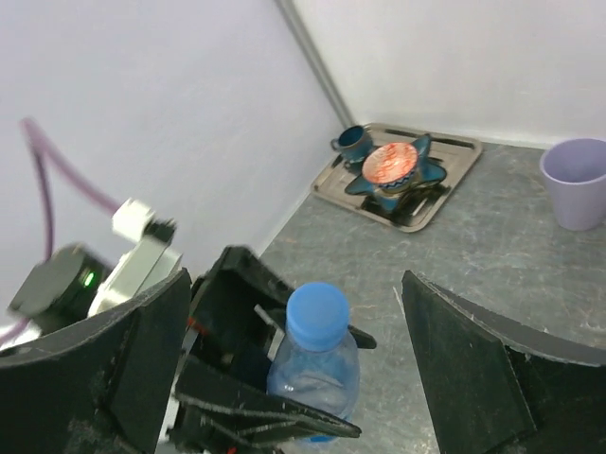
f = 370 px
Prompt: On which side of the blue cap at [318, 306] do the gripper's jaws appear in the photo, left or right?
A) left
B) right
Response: A

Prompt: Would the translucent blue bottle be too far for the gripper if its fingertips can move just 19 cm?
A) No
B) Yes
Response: A

